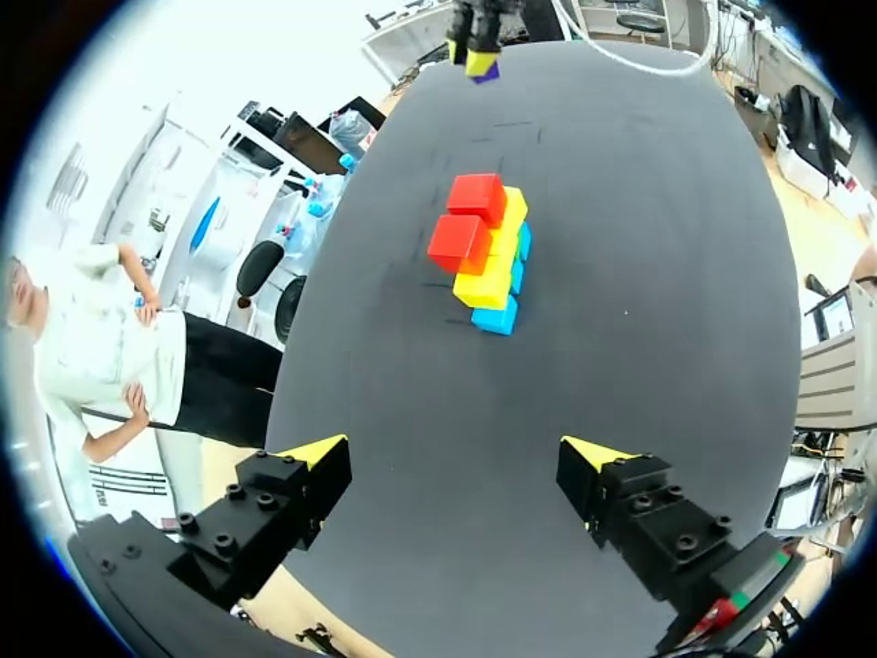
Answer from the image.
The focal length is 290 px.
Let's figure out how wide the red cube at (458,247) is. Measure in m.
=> Best guess: 0.037 m.
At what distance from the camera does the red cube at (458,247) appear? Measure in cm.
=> That's 17.1 cm.
